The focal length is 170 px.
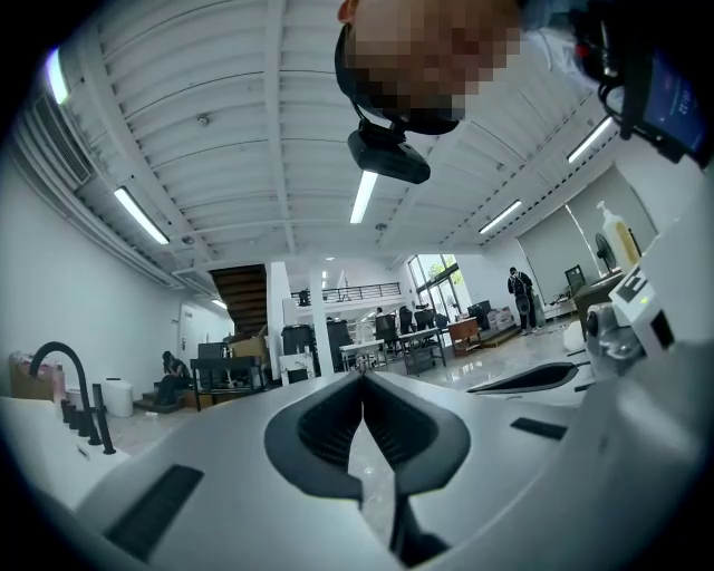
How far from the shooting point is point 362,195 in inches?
80.44

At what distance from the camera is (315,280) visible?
10.286 ft

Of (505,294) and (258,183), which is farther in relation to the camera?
(505,294)

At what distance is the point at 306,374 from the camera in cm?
213.4

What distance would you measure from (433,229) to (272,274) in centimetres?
376.5

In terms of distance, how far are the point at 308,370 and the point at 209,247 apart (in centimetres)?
297.8

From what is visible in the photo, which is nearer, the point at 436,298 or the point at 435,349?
the point at 435,349

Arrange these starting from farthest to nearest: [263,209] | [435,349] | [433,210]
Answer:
[435,349], [433,210], [263,209]

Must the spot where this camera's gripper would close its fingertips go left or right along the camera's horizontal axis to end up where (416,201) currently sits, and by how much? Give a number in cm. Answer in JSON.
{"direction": "right", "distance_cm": 99.7}

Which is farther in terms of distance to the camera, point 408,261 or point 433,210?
point 408,261

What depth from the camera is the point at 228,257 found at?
2.827m

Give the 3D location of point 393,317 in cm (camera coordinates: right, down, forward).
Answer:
(76.1, 70.0, 374.2)

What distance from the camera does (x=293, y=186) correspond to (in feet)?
6.656

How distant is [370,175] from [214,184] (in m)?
2.024

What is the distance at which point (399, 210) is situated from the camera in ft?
9.100

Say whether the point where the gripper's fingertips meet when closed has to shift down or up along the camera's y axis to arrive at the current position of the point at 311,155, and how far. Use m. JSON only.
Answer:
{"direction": "up", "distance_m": 1.613}

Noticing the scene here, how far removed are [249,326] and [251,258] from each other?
2310 millimetres

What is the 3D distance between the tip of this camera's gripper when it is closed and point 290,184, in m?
2.542

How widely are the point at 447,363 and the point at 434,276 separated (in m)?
3.106

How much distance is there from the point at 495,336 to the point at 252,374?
527.0cm

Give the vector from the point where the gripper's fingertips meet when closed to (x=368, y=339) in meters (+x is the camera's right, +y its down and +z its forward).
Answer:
(0.164, 0.965, 3.024)

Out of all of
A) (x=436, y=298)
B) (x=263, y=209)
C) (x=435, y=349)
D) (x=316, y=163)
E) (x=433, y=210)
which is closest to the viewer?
(x=316, y=163)

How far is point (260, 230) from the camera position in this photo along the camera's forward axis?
266.1 cm

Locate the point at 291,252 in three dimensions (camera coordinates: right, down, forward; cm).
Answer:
(-134.6, -67.4, 316.6)

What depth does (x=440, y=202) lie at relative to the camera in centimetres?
278.5

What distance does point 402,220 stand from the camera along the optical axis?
9.433 ft

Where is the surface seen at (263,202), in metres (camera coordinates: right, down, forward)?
(-1.413, -1.244, 2.137)
